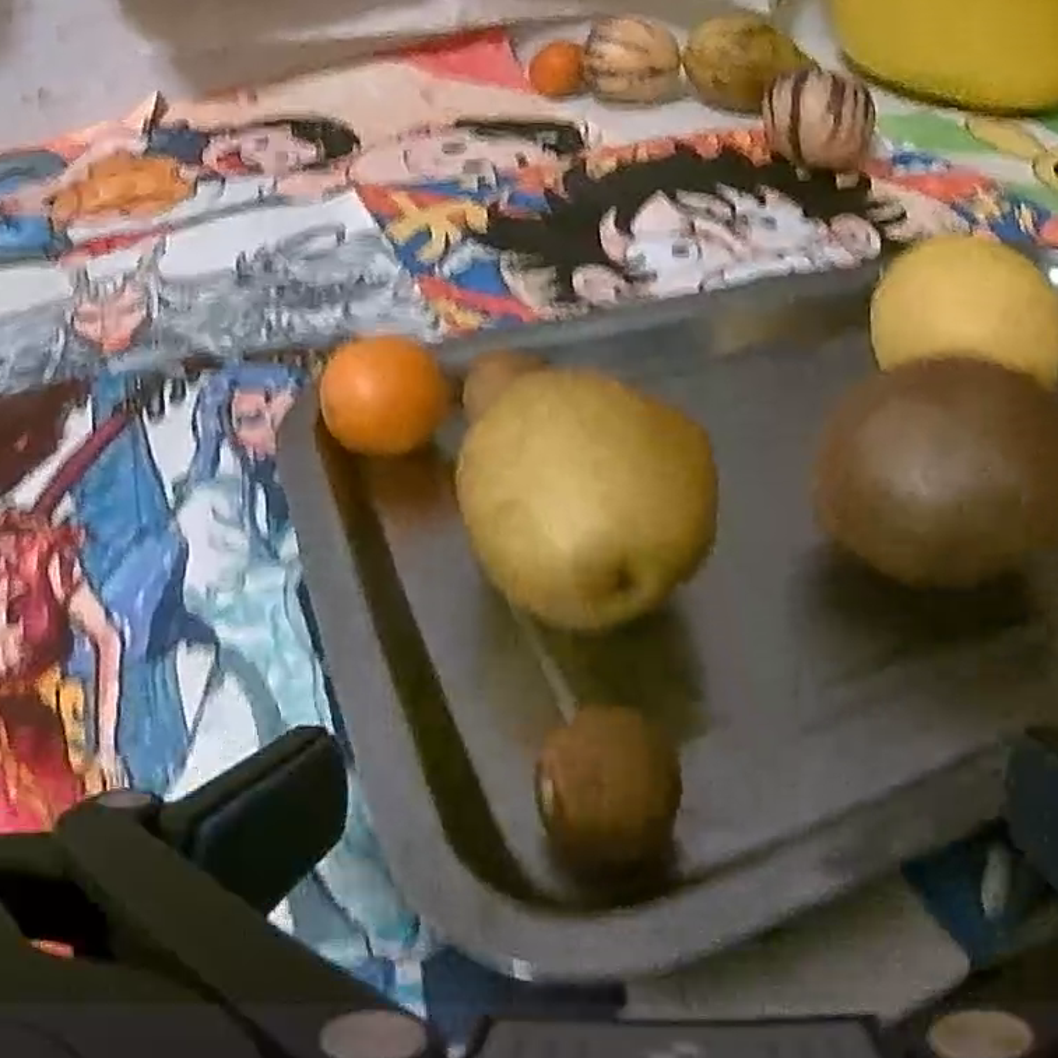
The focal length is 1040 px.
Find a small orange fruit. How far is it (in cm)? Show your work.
Location: (383, 390)
Opposite edges: (319, 396), (450, 396)
Span in pixels = 450 - 319 = 131 px
True span ~ 3.6 cm
Distance = focal length * true span / span in pixels = 1040 * 3.6 / 131 = 28.6 cm
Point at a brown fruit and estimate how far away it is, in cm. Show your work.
Location: (942, 471)
Opposite edges: (944, 358), (944, 587)
Span in pixels = 587 - 358 = 229 px
True span ~ 5.4 cm
Distance = focal length * true span / span in pixels = 1040 * 5.4 / 229 = 24.5 cm
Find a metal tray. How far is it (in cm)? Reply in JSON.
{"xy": [842, 712], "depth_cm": 21.9}
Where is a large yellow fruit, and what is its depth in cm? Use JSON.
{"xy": [958, 295], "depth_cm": 27.6}
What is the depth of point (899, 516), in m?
0.226
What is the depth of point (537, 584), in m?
0.205
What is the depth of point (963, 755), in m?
0.210
